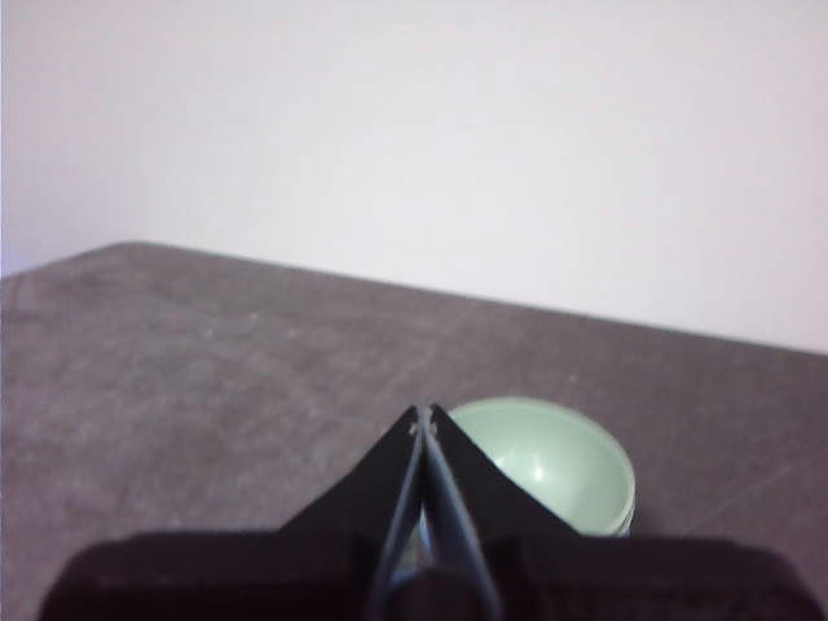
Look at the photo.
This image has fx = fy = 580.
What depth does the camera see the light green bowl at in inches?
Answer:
16.1
